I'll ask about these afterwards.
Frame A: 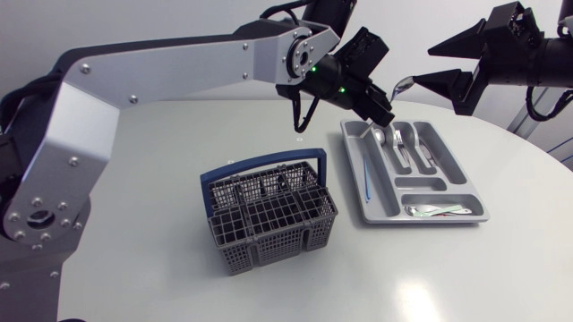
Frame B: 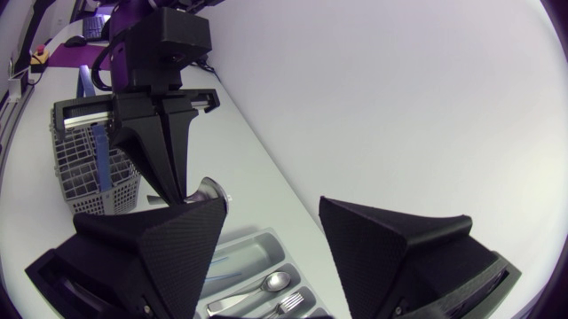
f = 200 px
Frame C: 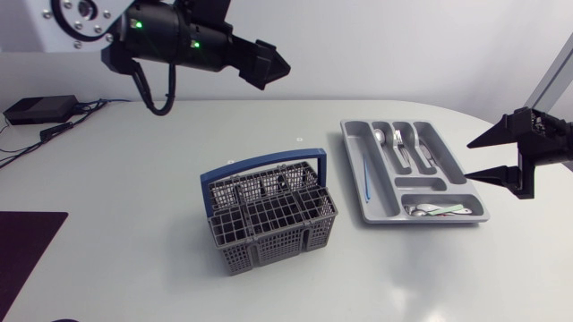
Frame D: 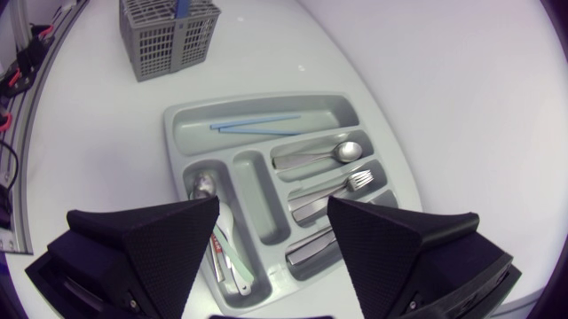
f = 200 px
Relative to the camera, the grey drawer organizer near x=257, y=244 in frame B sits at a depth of 17.3 in.
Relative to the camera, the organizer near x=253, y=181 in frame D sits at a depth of 11.1 in.
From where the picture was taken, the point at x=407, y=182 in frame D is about 19.0 in away.
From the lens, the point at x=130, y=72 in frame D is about 10.8 in away.
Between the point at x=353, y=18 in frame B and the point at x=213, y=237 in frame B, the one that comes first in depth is the point at x=213, y=237 in frame B.
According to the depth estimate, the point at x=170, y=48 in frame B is 3.8 in from the camera.
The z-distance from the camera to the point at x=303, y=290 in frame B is 14.2 in.
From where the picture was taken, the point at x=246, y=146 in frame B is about 28.9 in away.
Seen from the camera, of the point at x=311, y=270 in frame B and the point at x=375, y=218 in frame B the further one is the point at x=311, y=270 in frame B.
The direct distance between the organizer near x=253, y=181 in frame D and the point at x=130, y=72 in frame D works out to 11.6 in.
